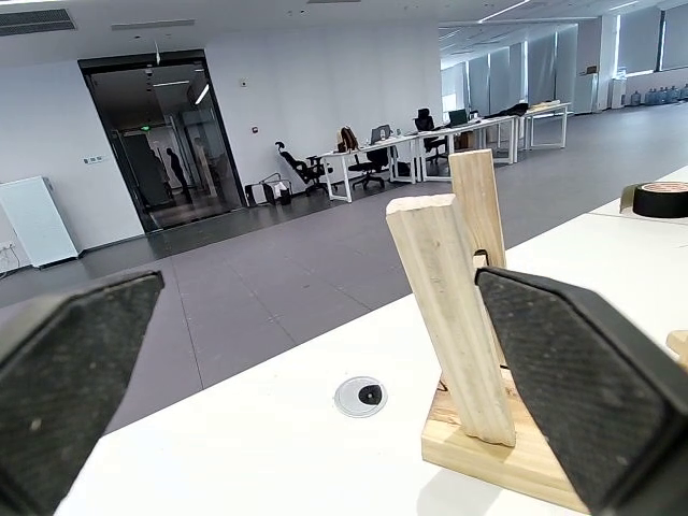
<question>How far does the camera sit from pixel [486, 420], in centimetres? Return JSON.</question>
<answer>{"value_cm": 26.1}</answer>
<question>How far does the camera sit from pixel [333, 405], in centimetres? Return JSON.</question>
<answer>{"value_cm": 38.1}</answer>
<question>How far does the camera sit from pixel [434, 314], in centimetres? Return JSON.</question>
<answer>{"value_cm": 23.4}</answer>
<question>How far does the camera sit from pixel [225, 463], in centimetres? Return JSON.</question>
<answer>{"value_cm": 33.3}</answer>
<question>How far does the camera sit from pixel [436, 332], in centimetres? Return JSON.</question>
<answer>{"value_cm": 24.1}</answer>
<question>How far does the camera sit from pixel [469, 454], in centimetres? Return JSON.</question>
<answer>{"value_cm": 26.9}</answer>
